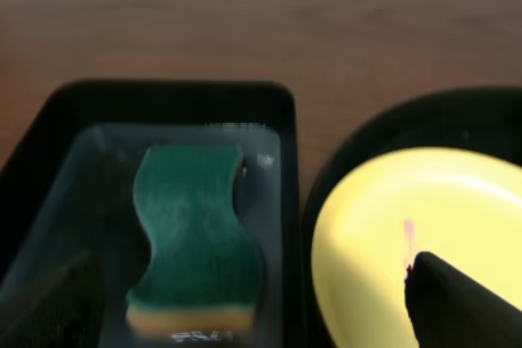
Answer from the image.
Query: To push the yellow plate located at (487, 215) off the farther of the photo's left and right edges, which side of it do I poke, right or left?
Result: right
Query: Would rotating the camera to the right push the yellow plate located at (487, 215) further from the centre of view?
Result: no
